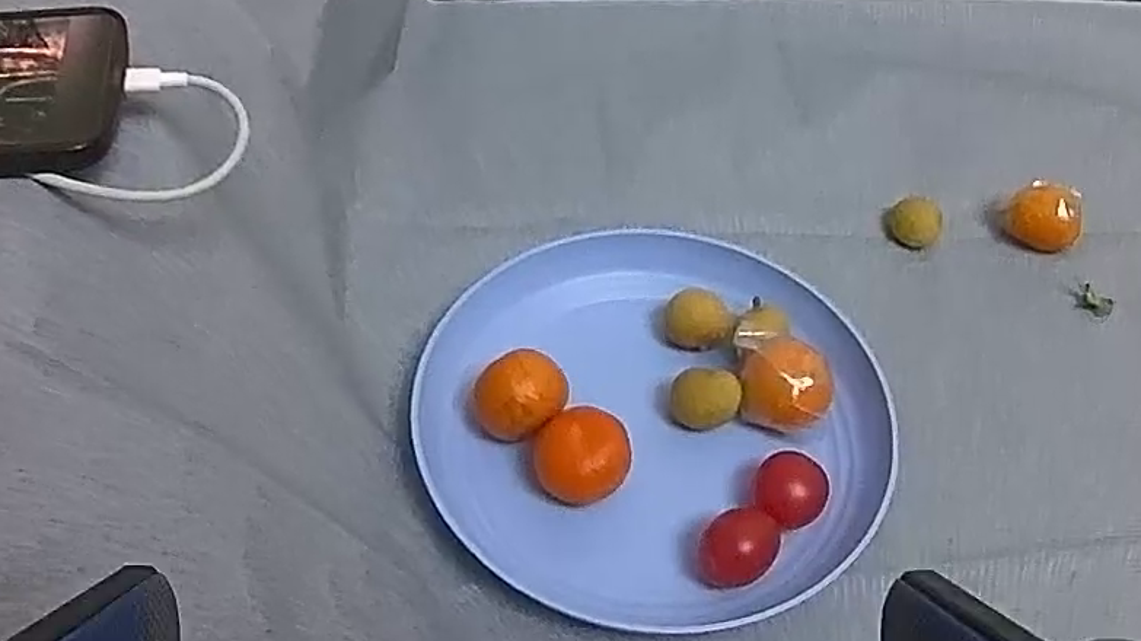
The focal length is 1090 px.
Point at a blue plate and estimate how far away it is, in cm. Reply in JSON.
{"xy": [551, 306], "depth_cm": 48.1}
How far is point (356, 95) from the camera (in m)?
0.541
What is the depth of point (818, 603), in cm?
40.2
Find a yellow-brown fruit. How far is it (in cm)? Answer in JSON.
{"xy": [912, 222], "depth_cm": 52.4}
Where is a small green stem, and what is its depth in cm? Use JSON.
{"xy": [1093, 299], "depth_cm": 50.1}
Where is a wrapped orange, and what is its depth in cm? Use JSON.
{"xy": [1045, 214], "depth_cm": 51.3}
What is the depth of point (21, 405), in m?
0.300
